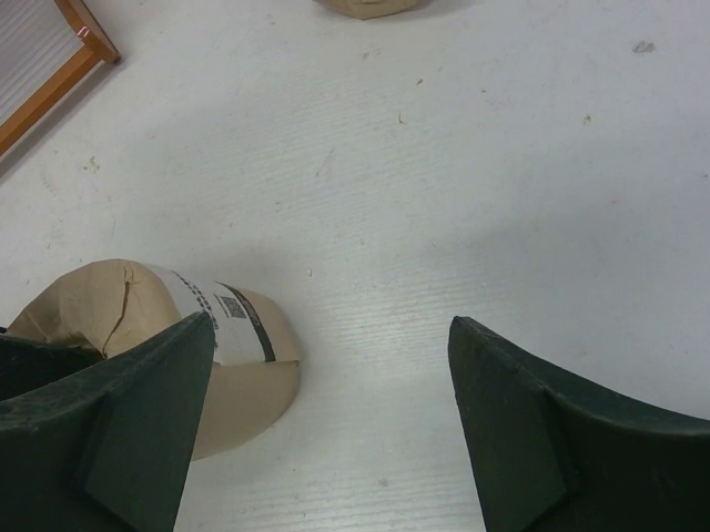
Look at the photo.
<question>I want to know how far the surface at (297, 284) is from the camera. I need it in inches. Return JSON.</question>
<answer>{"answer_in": 12.3}</answer>
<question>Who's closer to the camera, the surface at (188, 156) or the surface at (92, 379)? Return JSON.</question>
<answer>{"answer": "surface at (92, 379)"}</answer>
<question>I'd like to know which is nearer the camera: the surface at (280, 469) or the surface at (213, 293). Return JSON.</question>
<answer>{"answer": "surface at (213, 293)"}</answer>
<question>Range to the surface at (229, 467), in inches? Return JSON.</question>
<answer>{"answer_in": 11.7}</answer>
